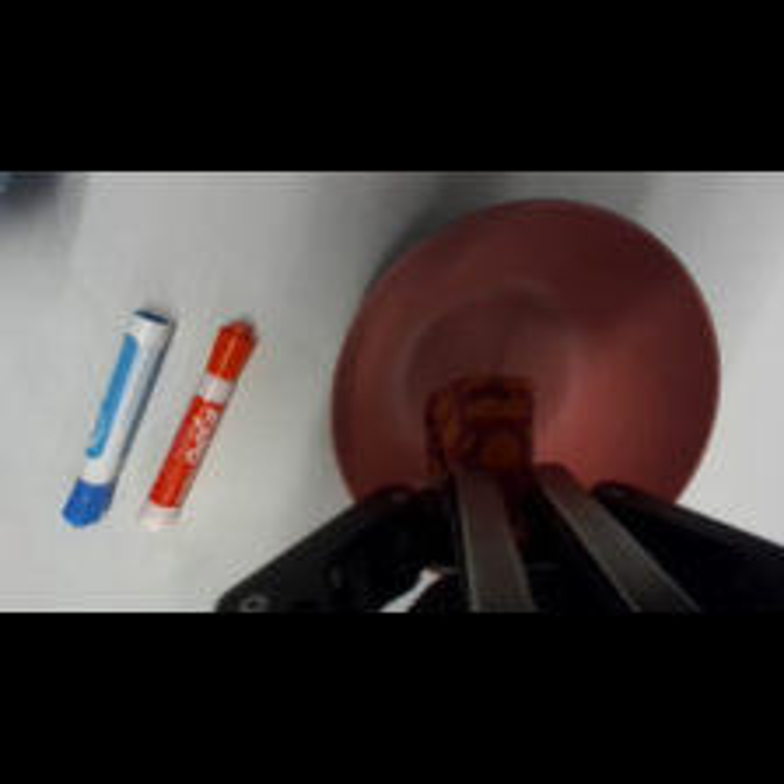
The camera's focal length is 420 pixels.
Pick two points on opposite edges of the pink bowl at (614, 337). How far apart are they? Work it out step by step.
True size ≈ 17.4 cm
Edge pixels: (344, 351), (715, 351)
Apparent size = 715 - 344 = 371 px
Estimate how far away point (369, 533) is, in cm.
9.9
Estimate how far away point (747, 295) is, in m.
0.25
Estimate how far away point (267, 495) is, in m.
0.25
